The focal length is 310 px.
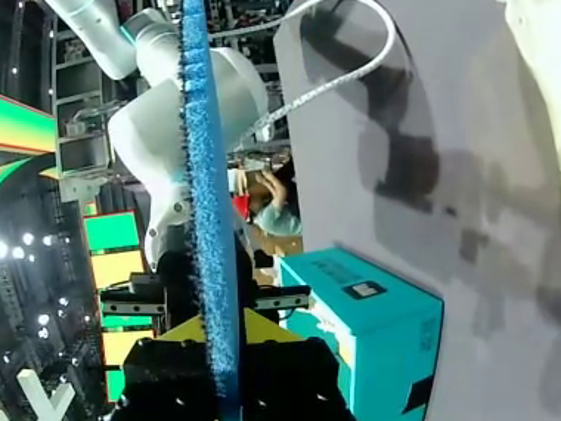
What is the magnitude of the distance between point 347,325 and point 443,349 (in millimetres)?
159

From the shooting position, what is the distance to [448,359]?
1.161 feet

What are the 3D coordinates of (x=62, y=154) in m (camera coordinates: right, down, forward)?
(-1.639, -0.417, 1.925)

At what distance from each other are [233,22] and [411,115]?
7.268 ft

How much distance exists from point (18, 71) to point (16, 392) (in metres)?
5.345

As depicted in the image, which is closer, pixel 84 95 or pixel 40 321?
pixel 84 95

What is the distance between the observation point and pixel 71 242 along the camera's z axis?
5.294 meters

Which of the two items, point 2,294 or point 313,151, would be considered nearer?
point 313,151

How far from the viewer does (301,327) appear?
69.2 centimetres

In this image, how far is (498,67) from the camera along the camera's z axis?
0.223 m

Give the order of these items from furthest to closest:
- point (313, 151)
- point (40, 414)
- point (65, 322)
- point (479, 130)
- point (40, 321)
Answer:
point (65, 322) → point (40, 321) → point (40, 414) → point (313, 151) → point (479, 130)

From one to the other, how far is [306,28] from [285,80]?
0.788 ft

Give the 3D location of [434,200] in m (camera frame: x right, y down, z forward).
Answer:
(0.200, -0.011, 0.369)

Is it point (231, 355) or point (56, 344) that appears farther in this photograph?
point (56, 344)

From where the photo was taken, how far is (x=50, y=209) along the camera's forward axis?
4.785 metres

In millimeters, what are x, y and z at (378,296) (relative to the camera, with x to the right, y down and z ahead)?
(143, 123, 426)

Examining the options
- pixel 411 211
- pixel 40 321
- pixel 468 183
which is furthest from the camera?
pixel 40 321

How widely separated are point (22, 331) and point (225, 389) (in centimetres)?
586.8

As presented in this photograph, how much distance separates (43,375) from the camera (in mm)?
3779

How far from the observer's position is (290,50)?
2.543 feet

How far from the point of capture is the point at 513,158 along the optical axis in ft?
0.774

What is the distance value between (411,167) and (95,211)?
21.328 feet

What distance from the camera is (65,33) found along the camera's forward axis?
5.819ft
